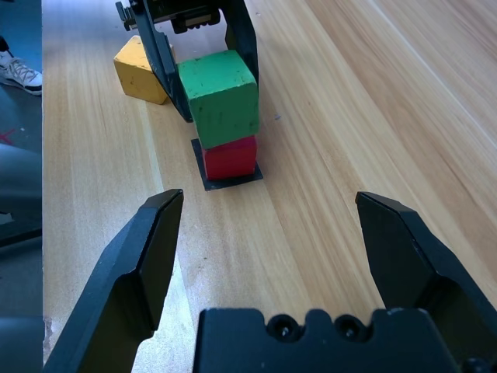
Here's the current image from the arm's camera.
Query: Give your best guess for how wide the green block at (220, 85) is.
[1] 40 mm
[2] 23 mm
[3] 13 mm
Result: [1]
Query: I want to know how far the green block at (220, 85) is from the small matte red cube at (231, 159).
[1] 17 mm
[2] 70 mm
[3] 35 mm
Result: [2]
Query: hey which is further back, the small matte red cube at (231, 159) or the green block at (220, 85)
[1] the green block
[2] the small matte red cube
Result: [2]
